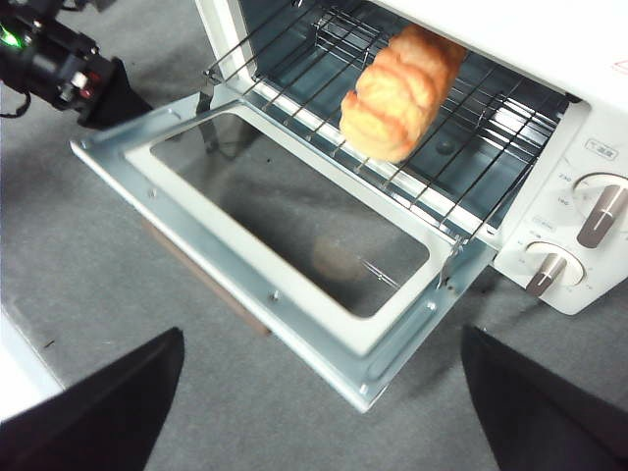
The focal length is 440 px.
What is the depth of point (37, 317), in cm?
37.6
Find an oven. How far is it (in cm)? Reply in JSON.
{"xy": [349, 250], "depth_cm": 38.3}
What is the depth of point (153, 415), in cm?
10.4
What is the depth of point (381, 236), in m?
0.387
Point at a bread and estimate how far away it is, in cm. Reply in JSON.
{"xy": [402, 88], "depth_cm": 30.5}
